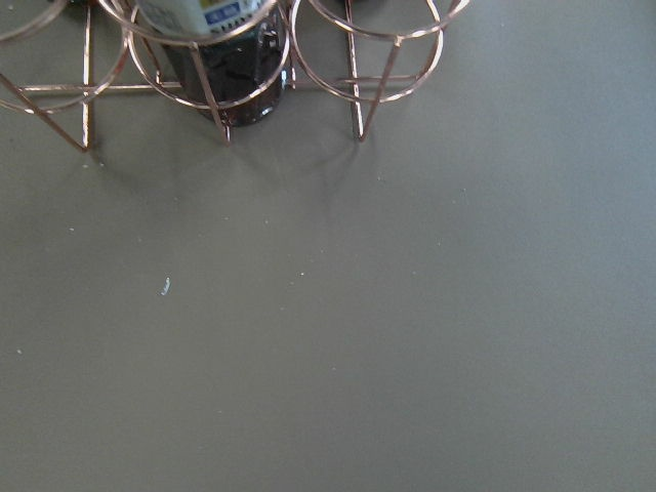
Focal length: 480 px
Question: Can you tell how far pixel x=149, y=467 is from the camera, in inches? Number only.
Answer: 11.1

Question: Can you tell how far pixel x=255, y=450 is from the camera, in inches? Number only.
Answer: 11.4

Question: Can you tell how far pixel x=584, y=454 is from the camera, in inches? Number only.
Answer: 12.1

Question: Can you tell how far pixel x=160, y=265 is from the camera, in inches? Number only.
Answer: 12.0

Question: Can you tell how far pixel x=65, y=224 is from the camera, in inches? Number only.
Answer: 11.9

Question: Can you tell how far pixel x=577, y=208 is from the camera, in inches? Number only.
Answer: 13.2

